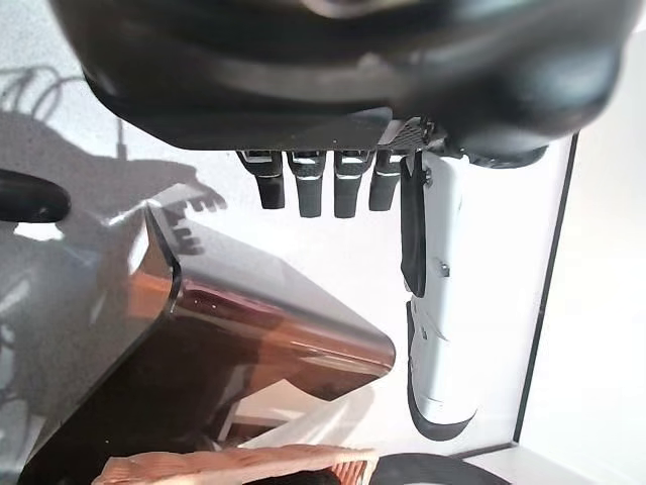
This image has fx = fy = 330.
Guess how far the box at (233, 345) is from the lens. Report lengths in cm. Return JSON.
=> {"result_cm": 26.9}
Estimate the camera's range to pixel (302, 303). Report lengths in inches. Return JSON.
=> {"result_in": 13.3}
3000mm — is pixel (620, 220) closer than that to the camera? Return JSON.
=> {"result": true}
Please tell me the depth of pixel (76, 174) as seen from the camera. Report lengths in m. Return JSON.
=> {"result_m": 0.480}
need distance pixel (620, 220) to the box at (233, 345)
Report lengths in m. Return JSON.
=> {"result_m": 1.719}
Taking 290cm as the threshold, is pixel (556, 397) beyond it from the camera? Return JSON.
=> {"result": false}
